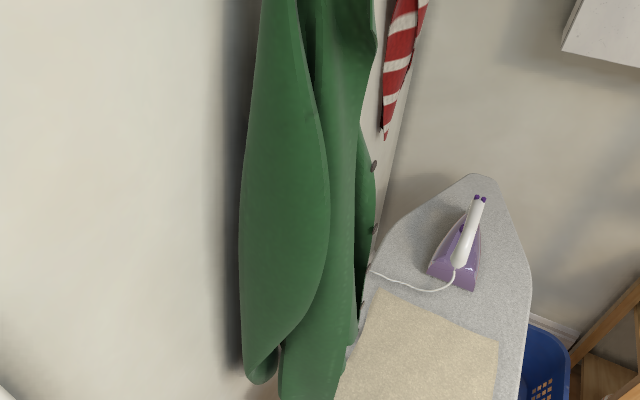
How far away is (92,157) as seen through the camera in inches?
13.25

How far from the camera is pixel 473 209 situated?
1.002m

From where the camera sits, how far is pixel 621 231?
1376mm

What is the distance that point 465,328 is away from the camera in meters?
0.927

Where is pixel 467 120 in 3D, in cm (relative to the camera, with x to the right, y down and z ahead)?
(48.4, -26.1, 138.5)

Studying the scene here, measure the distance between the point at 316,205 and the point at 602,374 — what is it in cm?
179.6

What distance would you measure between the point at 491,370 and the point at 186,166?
740 mm

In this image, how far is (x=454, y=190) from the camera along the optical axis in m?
1.267

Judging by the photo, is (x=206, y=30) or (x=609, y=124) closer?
(x=206, y=30)

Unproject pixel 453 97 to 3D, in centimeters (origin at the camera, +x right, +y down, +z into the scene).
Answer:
(43.0, -33.0, 135.9)

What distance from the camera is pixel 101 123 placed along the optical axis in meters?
0.333

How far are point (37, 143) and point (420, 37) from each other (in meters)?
1.210

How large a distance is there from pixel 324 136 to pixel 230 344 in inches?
18.79

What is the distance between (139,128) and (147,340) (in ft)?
0.874

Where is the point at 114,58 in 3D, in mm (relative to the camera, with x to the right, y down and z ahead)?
(-157, -108, 323)

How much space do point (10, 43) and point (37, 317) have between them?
213 millimetres

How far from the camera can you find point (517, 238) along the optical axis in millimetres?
1137

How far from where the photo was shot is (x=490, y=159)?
143.2cm

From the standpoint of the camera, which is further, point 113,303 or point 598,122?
point 598,122

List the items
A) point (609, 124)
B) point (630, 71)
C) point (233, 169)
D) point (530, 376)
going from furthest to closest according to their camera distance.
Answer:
point (530, 376)
point (609, 124)
point (630, 71)
point (233, 169)

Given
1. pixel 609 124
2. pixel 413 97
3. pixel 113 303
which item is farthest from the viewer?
pixel 413 97

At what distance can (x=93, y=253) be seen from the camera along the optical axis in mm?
373
